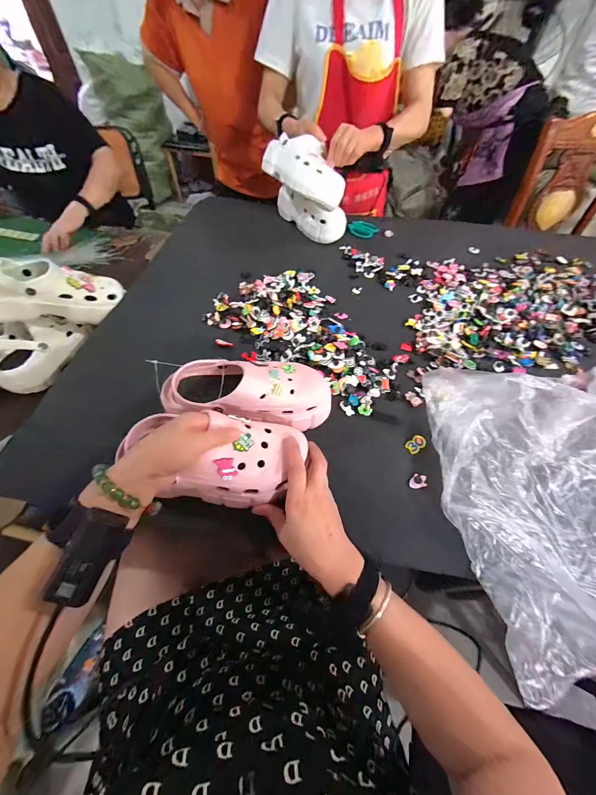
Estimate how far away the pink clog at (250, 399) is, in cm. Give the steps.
Edges: (163, 383), (331, 408)
Physical size ≈ 26.4 cm
Size in pixels = √((331 - 163)² + (408 - 383)²) = 170 px
Focal length ≈ 290 px
Distance from the camera = focal length × physical size / size in pixels = 290 × 26.4 / 170 = 45.0 cm
